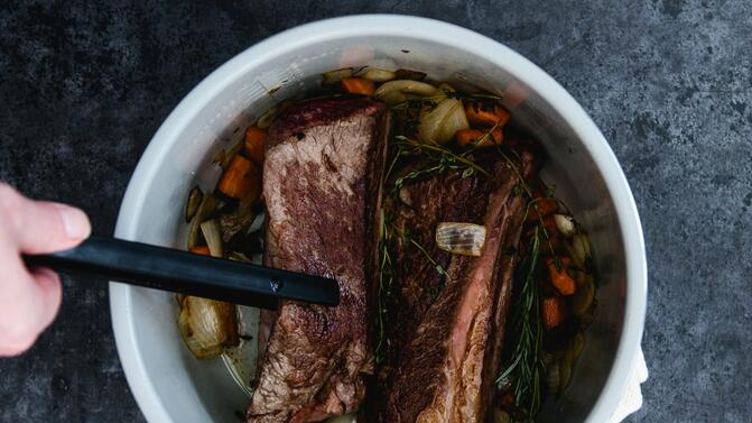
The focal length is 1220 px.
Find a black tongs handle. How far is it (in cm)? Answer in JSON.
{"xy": [189, 273], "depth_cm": 54.2}
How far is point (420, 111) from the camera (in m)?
0.651
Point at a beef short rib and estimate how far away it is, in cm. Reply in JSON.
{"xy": [323, 246], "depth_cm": 61.5}
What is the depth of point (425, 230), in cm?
62.8
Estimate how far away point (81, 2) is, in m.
0.697
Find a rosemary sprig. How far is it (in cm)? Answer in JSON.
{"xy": [527, 347], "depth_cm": 63.9}
